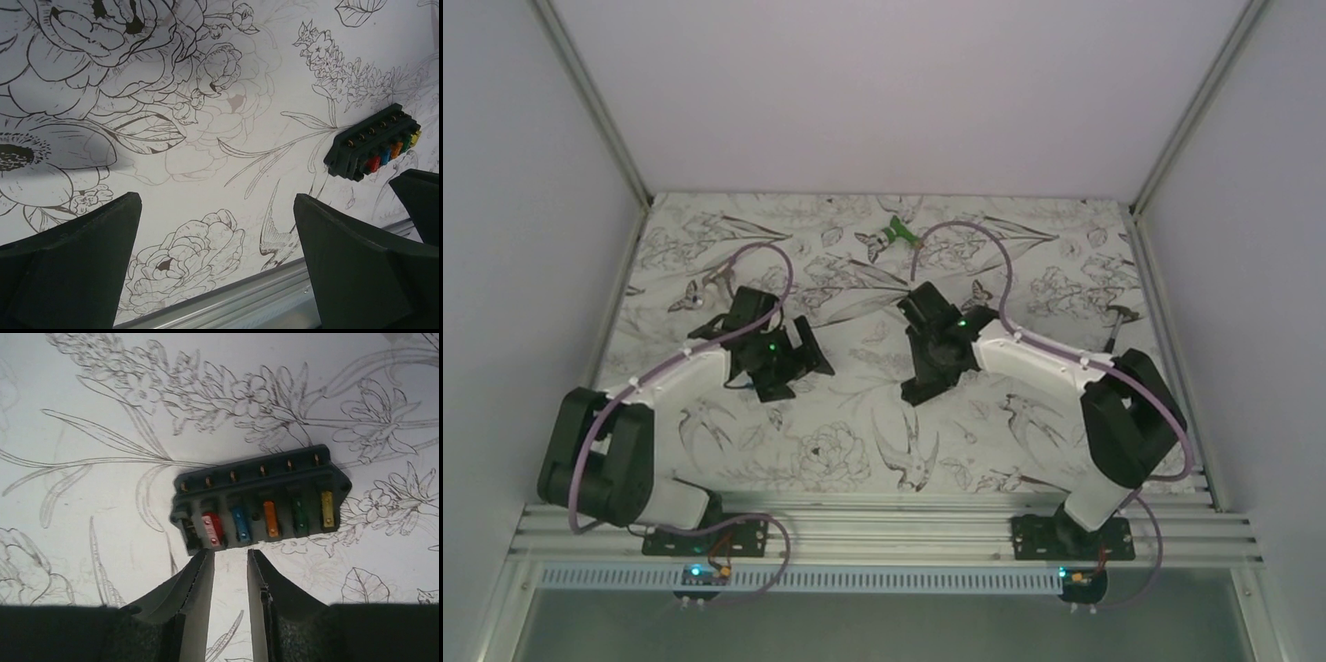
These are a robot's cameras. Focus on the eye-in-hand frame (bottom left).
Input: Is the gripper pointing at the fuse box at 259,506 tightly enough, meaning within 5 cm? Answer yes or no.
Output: yes
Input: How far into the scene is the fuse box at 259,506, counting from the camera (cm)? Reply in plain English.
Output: The photo places the fuse box at 259,506 at a depth of 16.4 cm.
